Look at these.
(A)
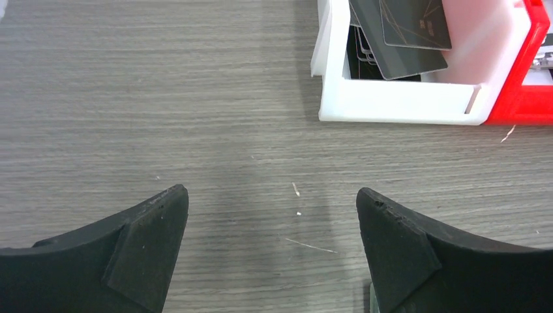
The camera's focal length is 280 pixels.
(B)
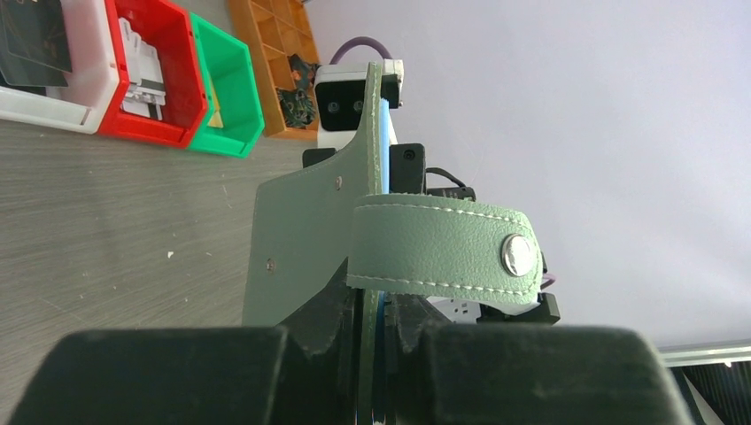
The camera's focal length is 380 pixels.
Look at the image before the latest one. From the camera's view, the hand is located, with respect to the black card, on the left.
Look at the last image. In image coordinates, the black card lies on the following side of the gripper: left.
